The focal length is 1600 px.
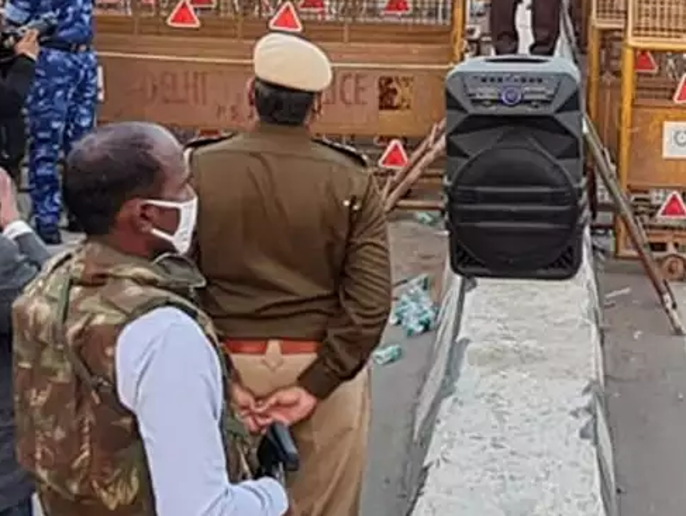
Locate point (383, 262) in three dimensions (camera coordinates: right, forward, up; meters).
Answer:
(0.12, 4.68, -0.01)

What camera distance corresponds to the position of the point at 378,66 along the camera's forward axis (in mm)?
10887

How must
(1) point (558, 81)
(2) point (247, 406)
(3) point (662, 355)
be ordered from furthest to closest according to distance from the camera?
(3) point (662, 355), (1) point (558, 81), (2) point (247, 406)

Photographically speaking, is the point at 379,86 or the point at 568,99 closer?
the point at 568,99

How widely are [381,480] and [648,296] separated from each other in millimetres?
3172

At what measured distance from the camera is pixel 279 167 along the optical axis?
15.2 ft

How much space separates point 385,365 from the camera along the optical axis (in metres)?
8.19

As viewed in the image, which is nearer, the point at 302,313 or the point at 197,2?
the point at 302,313

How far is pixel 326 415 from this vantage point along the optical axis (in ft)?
16.2

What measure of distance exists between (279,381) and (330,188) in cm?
61

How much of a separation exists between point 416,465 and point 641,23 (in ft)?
16.4

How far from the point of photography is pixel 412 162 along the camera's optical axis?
9705 mm

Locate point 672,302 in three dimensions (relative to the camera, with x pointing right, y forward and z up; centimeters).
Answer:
(192, 926, -26)

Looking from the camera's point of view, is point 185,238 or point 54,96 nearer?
point 185,238

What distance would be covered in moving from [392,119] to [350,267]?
632 centimetres

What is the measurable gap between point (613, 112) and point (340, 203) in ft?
20.7

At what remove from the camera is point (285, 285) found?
4698mm

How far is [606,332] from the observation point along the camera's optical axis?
29.0ft

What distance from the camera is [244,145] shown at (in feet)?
15.3

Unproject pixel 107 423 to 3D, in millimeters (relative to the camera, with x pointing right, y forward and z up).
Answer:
(-470, 3313, -330)

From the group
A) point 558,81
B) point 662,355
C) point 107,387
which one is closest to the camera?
point 107,387

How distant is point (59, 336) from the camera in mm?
3345

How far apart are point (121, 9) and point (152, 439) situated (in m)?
8.76
